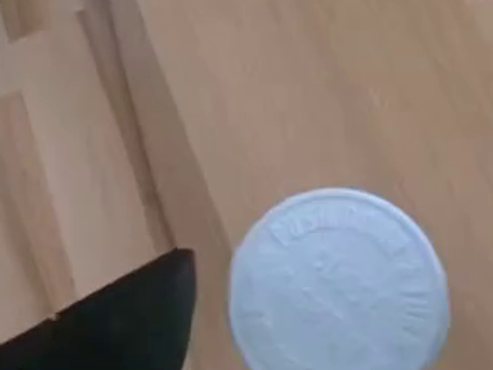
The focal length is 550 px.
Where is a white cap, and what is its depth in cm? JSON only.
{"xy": [340, 308], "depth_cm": 10.5}
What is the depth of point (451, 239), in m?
0.199
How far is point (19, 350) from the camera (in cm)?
6.5
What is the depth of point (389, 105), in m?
0.215
